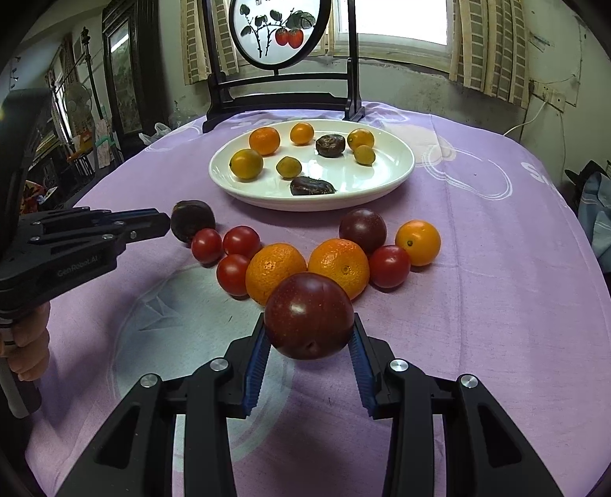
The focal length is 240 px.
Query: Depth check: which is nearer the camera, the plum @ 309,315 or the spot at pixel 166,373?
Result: the plum @ 309,315
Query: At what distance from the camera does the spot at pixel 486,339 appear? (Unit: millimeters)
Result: The depth is 129 millimeters.
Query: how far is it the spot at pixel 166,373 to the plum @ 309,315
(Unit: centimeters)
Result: Just about 12.2 centimeters.
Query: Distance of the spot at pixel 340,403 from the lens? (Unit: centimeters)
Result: The depth is 11.8 centimeters.
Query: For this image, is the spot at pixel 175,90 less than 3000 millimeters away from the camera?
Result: Yes.
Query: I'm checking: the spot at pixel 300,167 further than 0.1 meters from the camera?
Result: Yes.
